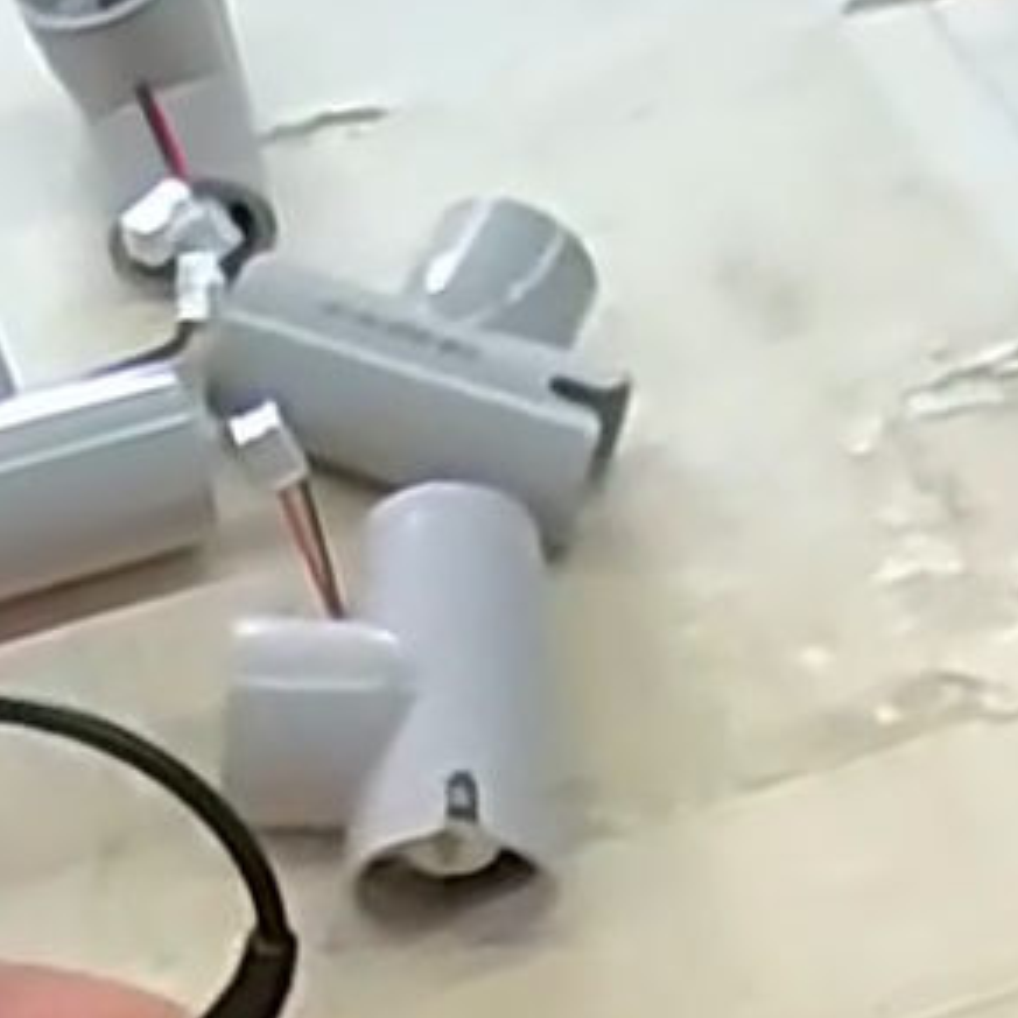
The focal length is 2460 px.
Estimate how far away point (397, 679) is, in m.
0.395
